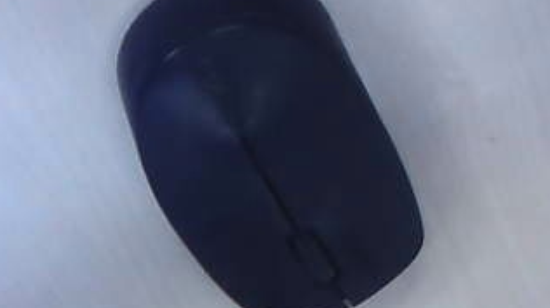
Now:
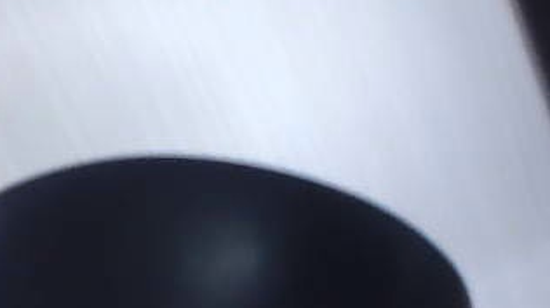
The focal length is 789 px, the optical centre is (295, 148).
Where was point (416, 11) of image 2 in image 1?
out of view
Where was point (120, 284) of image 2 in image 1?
on the gripper
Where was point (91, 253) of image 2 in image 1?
on the gripper
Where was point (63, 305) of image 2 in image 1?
on the gripper
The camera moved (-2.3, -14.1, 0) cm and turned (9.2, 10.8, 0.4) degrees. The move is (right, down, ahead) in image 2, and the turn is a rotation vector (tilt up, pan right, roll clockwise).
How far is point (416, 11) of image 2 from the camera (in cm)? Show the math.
In image 1: out of view, so can't triangulate
Estimated depth ≈ 19.5 cm
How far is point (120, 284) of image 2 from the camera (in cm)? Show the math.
In image 1: it moves with the camera, so can't triangulate
Estimated depth ≈ 7.2 cm
